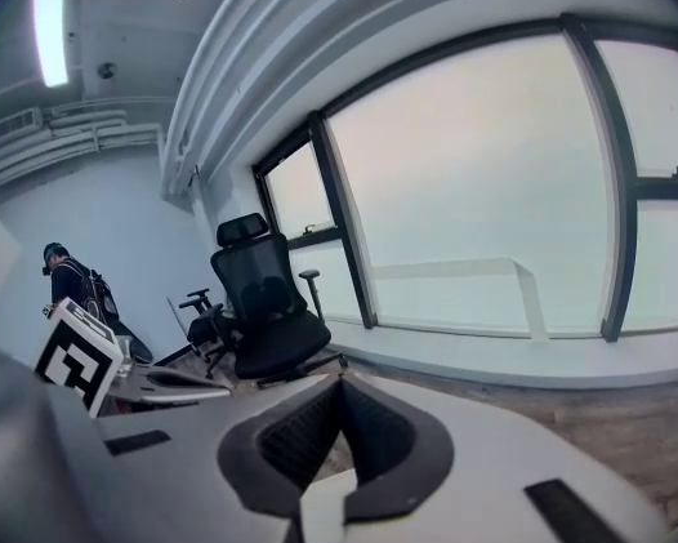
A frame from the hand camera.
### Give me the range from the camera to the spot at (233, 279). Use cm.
Looks like 122.4 centimeters.

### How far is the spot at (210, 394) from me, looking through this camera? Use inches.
The spot at (210, 394) sits about 6.2 inches away.

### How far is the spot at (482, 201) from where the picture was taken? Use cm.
About 90.0 centimeters from the camera.

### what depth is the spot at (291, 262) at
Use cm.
207.3 centimeters, roughly.

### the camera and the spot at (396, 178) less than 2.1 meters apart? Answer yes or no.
yes

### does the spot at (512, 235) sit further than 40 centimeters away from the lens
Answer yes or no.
yes

